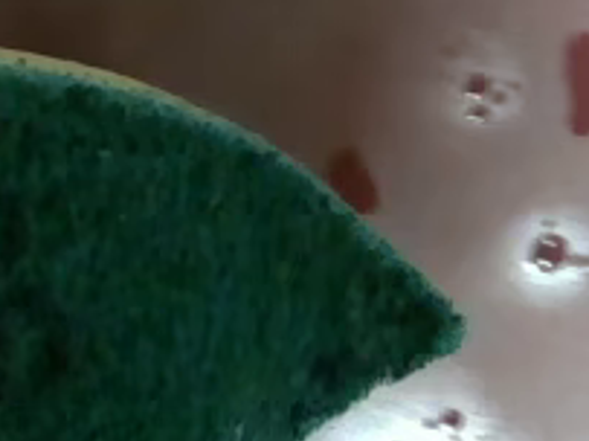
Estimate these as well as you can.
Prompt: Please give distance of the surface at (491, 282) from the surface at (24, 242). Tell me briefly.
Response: Roughly 6.7 cm in a straight line.

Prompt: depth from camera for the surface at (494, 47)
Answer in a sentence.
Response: The camera is 11.9 cm from the surface at (494, 47).

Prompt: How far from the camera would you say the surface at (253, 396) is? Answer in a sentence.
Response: I'd say 8.2 cm.

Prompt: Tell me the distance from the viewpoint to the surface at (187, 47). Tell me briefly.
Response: Roughly 10.7 cm.

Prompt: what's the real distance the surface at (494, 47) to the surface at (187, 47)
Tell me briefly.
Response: Somewhere around 3.6 cm.

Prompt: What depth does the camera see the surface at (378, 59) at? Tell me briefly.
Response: About 11.4 cm from the camera.

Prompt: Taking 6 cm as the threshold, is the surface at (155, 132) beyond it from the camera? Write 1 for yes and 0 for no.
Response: 1

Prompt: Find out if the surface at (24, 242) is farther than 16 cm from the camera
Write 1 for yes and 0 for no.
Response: 0

